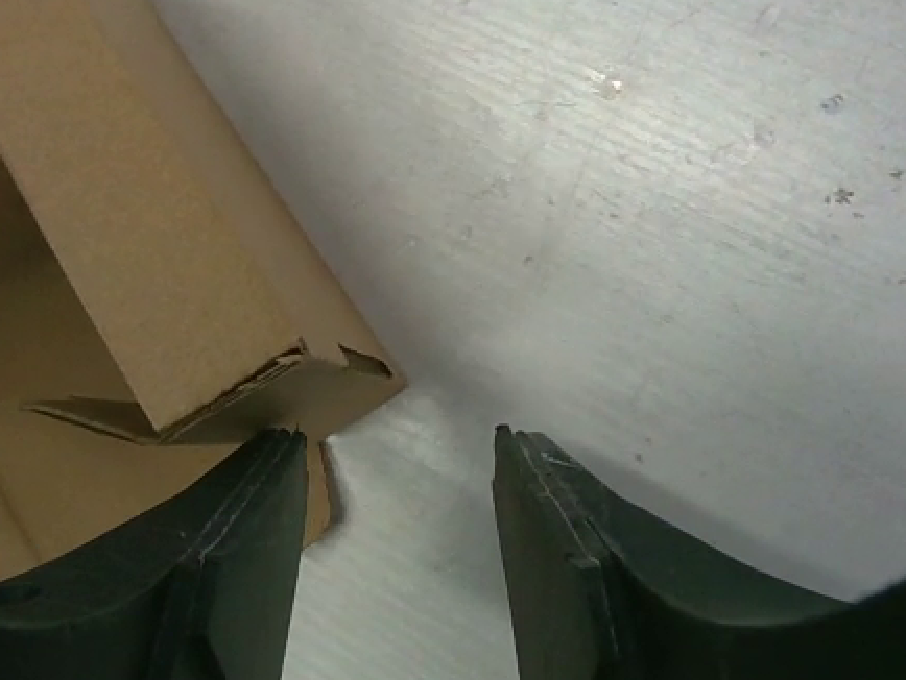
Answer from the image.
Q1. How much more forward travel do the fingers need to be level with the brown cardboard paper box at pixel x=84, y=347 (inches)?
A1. 1.7 inches along the approach axis.

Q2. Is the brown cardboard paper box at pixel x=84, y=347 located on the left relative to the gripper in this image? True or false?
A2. true

